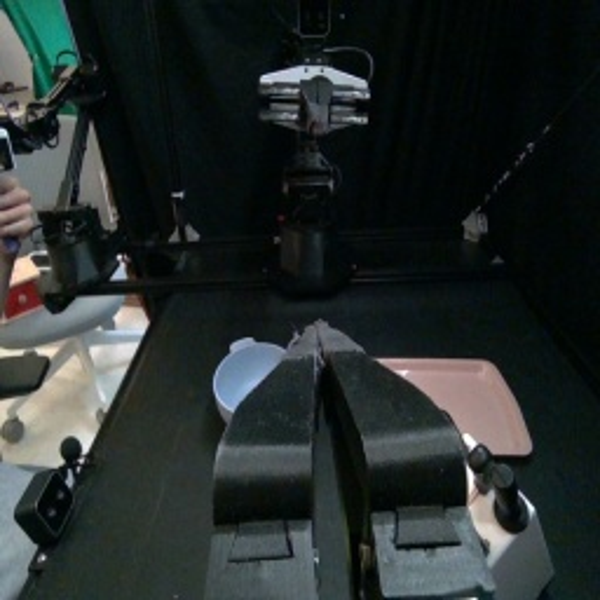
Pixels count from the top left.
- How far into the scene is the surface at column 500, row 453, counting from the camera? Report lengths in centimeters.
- Roughly 48.3 cm.
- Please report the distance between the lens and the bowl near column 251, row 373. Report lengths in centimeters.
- It's 58.8 cm away.
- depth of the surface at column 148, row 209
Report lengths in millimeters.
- It's roughly 851 mm from the lens.
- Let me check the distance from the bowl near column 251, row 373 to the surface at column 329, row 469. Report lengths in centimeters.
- That's roughly 17.4 cm.
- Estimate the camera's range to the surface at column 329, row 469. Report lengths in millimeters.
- Its depth is about 485 mm.
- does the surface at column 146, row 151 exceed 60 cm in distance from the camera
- yes
